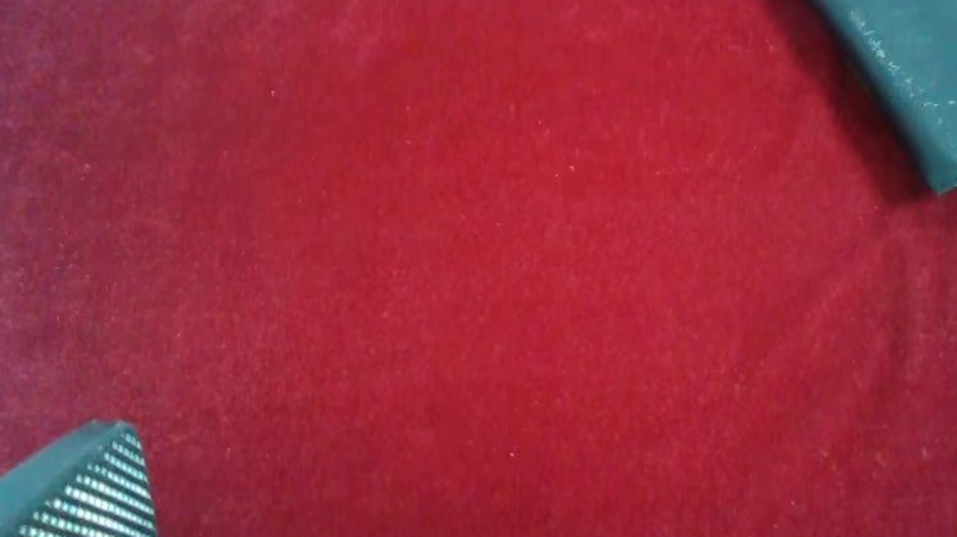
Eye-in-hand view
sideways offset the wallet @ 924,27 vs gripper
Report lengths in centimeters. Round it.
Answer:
17 cm to the right.
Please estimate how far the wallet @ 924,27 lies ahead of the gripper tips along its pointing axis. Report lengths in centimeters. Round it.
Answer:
34 cm ahead.
